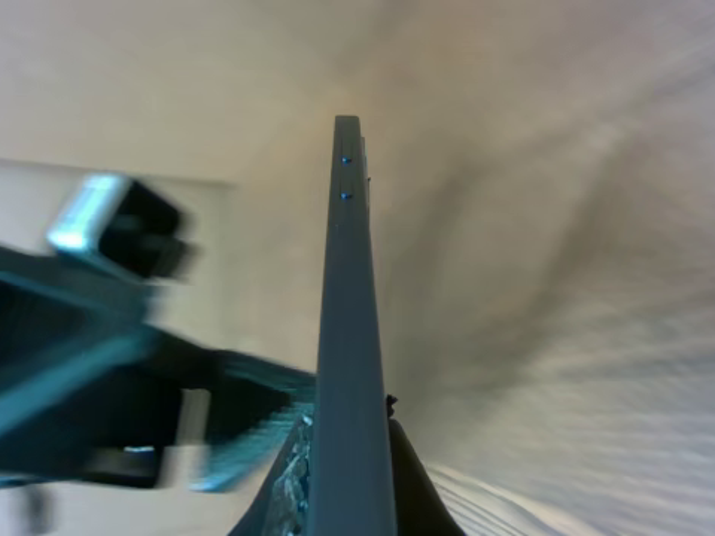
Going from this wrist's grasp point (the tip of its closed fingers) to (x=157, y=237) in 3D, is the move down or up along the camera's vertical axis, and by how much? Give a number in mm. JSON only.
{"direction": "up", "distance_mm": 49}

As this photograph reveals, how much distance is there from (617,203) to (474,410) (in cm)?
16.0

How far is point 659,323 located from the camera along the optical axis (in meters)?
0.214

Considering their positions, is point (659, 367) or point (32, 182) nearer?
point (659, 367)

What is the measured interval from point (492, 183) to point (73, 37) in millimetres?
387

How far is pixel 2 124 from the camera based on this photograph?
581mm

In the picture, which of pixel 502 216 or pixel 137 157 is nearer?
pixel 502 216

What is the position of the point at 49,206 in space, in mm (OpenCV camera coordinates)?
(-470, -94, 740)

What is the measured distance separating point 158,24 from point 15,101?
23.8cm

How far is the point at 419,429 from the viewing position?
37.2cm

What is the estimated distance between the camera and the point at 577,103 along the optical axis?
0.248 m

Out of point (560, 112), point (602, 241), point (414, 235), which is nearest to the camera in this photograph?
point (602, 241)

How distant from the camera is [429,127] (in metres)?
0.356

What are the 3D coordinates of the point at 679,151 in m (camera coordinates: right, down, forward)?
(0.139, -0.050, 0.204)

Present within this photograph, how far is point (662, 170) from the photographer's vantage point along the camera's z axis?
0.211 m

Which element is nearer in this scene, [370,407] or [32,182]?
[370,407]

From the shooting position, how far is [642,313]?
0.720ft

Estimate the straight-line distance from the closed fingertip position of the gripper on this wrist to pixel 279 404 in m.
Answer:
0.123

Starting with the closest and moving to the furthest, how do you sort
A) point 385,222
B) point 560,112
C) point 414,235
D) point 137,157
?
point 560,112 → point 414,235 → point 385,222 → point 137,157

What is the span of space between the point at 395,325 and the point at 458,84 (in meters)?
0.191

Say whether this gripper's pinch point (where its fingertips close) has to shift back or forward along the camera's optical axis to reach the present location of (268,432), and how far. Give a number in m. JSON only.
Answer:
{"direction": "forward", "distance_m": 0.111}

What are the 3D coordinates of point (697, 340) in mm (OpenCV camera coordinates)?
(143, 30, 200)

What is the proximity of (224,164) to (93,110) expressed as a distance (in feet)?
0.715

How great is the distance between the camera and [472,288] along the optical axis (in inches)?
12.52

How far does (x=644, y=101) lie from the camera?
218 millimetres

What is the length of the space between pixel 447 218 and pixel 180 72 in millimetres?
328

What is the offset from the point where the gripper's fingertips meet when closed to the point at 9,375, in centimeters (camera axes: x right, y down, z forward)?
(-9.4, -0.5, 3.5)
